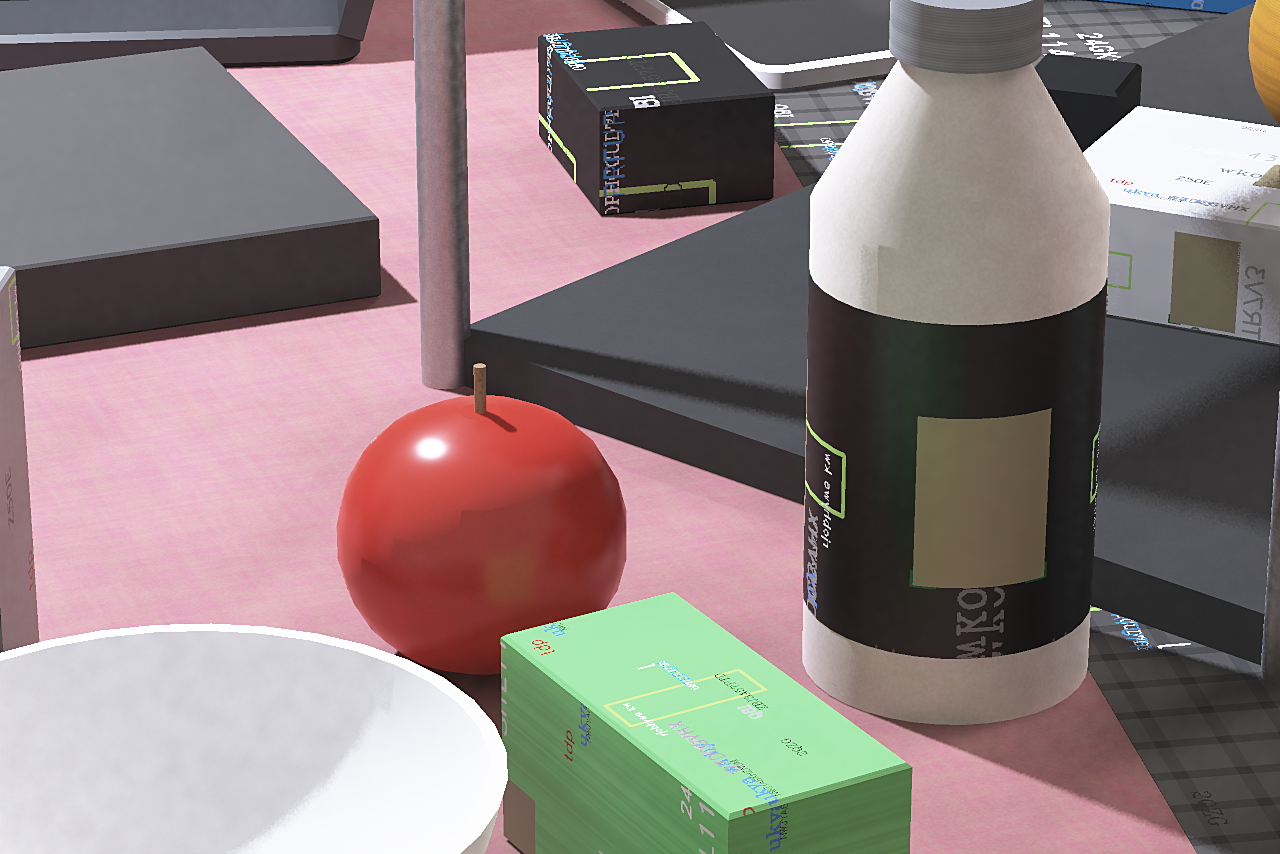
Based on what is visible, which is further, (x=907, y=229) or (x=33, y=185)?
(x=33, y=185)

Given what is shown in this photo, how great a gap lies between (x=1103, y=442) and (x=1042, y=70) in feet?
0.62

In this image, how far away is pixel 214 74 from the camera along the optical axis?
3.718 feet

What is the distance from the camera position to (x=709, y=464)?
93.6 cm

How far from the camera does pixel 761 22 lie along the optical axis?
1223 millimetres

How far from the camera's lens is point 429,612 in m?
0.81

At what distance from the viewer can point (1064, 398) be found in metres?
0.80

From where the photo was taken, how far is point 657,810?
2.357 feet

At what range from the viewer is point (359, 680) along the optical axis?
76.2cm

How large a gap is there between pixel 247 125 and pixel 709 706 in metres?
0.40

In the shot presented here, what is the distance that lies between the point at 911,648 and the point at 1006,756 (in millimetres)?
29

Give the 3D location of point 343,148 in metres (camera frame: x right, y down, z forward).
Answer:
(-0.084, -0.079, 1.143)

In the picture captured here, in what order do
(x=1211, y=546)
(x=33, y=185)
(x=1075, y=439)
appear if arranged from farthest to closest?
(x=33, y=185)
(x=1211, y=546)
(x=1075, y=439)

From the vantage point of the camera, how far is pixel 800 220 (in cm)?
105.5

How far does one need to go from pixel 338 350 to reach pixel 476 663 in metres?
0.20

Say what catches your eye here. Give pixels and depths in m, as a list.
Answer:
- box [656, 118]: 1.085 m

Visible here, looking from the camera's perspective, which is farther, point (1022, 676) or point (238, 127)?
point (238, 127)

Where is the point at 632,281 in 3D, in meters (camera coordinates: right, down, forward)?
(-0.002, -0.037, 1.015)
